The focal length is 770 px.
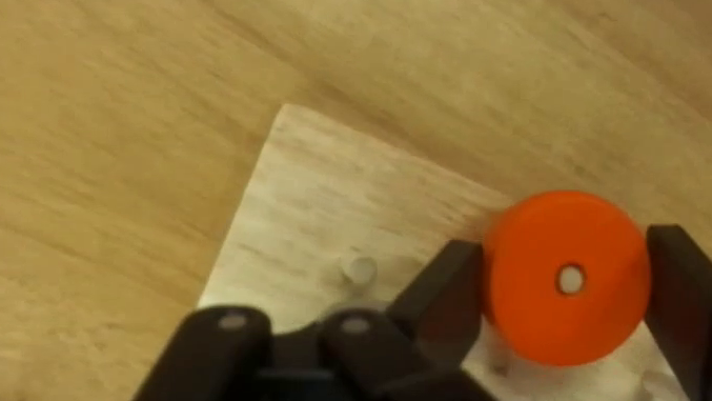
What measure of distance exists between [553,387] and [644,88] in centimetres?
7.8

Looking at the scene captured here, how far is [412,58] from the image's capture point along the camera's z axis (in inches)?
7.02

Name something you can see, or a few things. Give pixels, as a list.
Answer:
- orange ring (566,328)

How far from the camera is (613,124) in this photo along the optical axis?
190 millimetres

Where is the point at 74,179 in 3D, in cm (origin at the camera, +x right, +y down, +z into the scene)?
(-5.8, -0.4, 16.4)

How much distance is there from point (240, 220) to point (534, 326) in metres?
0.066

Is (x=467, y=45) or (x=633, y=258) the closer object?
(x=633, y=258)

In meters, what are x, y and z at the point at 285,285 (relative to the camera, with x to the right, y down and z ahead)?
(-0.015, 0.018, 0.170)

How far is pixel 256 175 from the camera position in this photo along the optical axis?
0.169m

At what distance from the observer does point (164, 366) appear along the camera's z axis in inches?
4.40

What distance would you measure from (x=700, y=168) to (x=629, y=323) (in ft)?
0.196

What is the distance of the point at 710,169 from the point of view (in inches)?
7.73

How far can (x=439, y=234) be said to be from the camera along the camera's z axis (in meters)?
0.176

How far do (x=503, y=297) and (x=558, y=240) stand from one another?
0.016m

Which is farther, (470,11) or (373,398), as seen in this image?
(470,11)

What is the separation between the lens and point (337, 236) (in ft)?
0.560

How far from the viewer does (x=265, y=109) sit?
17.2cm
